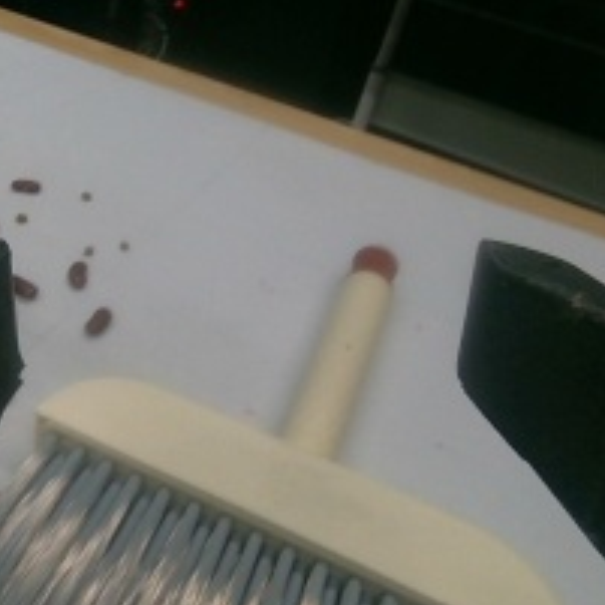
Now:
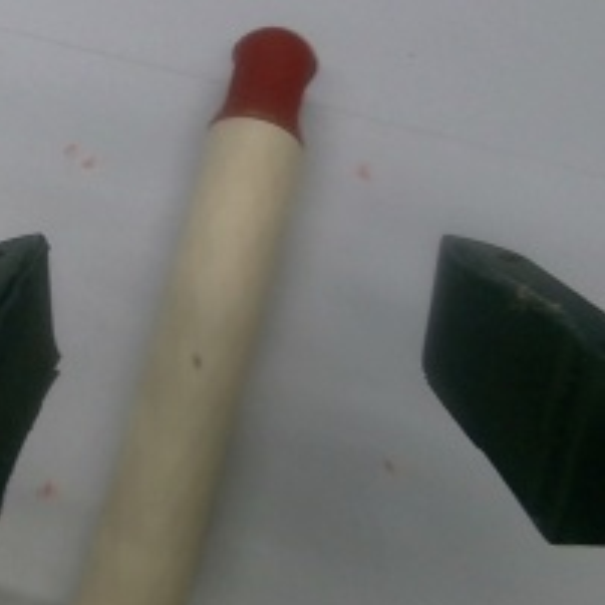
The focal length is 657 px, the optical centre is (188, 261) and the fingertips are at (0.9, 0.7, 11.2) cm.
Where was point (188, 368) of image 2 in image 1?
[343, 349]
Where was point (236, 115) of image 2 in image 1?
[361, 270]
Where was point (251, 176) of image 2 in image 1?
[370, 292]
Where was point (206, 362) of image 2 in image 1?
[353, 348]
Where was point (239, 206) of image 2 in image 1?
[363, 304]
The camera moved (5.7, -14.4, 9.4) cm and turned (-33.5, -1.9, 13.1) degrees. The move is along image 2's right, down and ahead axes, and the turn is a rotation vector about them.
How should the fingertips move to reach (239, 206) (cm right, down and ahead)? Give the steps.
Match in image 1: (363, 304)
Lens distortion: small
Corrected for the turn = (363, 304) rotated by (33.5, 1.9, -13.1) degrees = (375, -169)
Shift in y = -169 - 206 = -375 px
Pixels from centre = -169 - 261 = -430 px
Depth = (focal length × move down - pixels from centre × move ahead) / shift = (657 × (-14.4) - (-430) × 9.4) / (-375) = (-9460.8 - (-4042)) / (-375) = -5418.8 / (-375) = 14.5 cm
Right of the camera = (x - centre x) × depth / focal length = (239 - 188) × 14.5 / 657 = 1.1 cm
Down from the camera = (y - centre y) × depth / focal length = (206 - 261) × 14.5 / 657 = -1.2 cm
From the fingertips = (right, down, depth) - fingertips = (1.1, -1.2, 14.5) - (0.9, 0.7, 11.2) = (0.2, -1.9, 3.3) cm
Between the fingers? no
